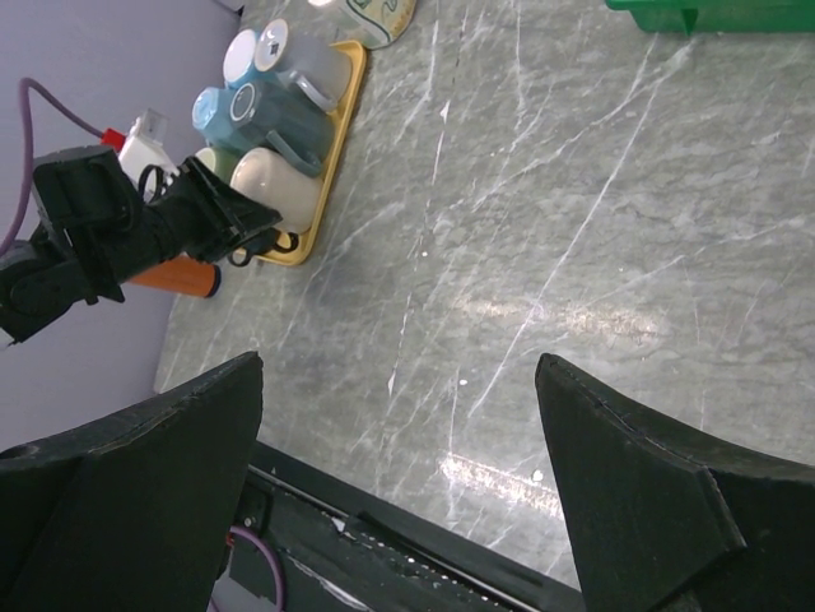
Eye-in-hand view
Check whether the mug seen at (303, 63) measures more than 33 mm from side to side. yes
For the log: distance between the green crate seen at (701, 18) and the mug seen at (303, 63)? about 431 mm
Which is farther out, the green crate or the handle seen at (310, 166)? the handle
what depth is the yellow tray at about 645 mm
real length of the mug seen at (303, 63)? about 120 mm
